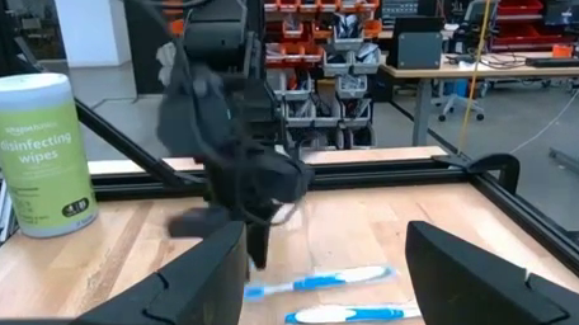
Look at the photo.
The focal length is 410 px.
How far is the toothbrush located at [365, 273] from the pale-green wipes canister located at [26, 100] (centimeters)?
Answer: Estimated: 46.1 centimeters.
Give me a length estimate for the pale-green wipes canister located at [26, 100]. (in centimeters)
Answer: I'd guess 21.8 centimeters.
